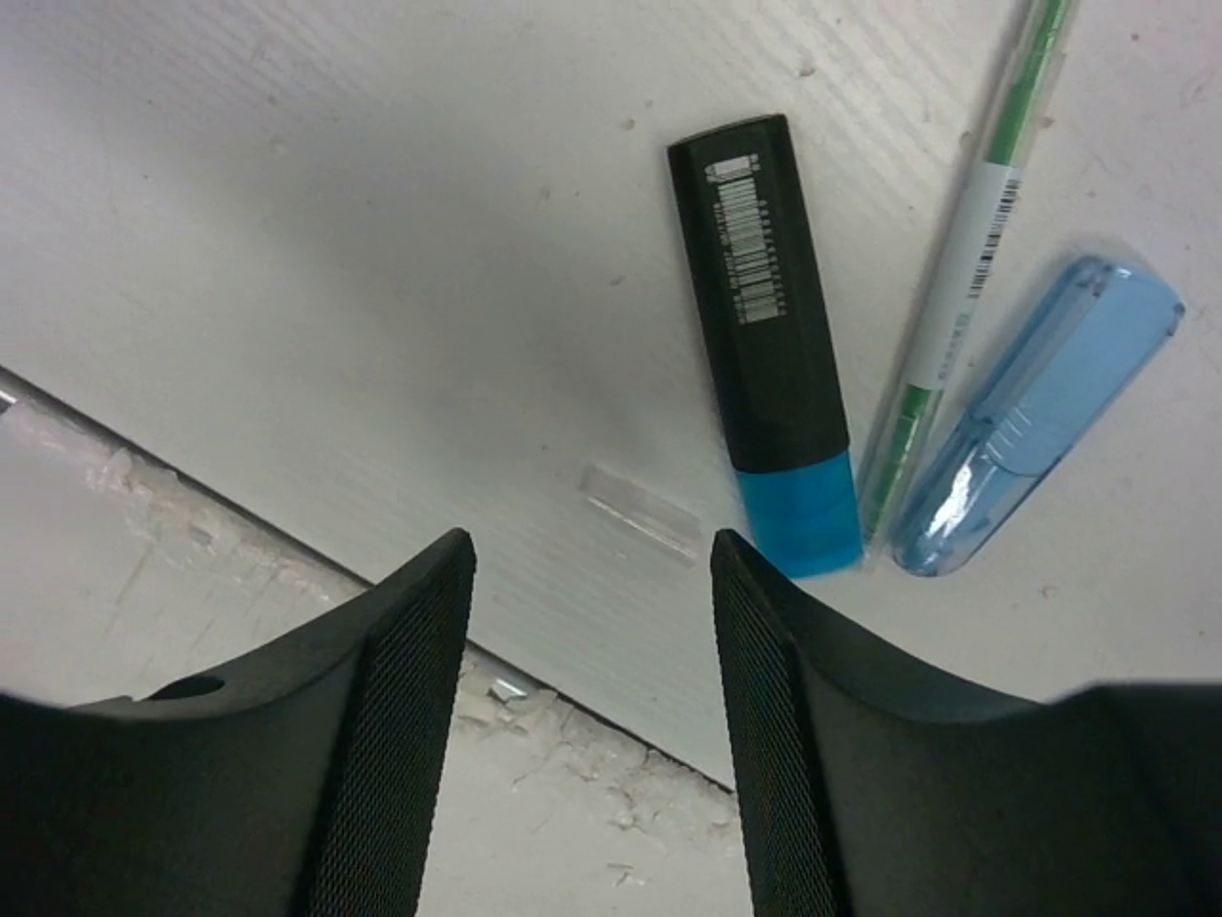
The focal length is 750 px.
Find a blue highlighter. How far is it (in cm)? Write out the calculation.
Location: (1110, 314)
Edges: (893, 556), (1145, 272)
Size in the image = √((1145 − 893)² + (556 − 272)²) = 380 px
Real size ≈ 8.3 cm
Depth = focal length × real size / size in the image = 750 × 8.3 / 380 = 16.4 cm
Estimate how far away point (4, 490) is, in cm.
18.5
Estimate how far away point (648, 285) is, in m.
0.166
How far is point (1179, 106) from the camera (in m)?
0.148
